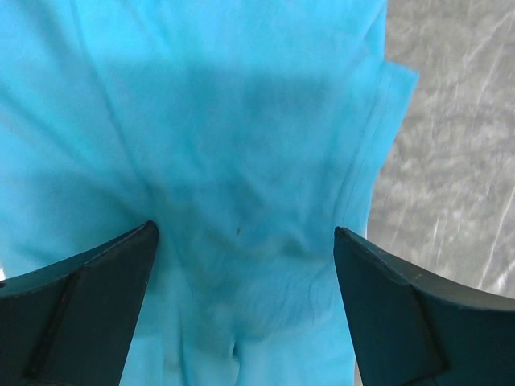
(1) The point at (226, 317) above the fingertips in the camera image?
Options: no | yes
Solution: no
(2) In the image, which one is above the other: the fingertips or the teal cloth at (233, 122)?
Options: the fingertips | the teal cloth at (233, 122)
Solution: the teal cloth at (233, 122)
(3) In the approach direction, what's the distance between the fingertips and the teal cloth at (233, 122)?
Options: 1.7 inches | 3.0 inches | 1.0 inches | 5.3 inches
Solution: 1.7 inches
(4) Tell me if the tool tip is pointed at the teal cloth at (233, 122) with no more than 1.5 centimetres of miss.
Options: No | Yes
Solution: No
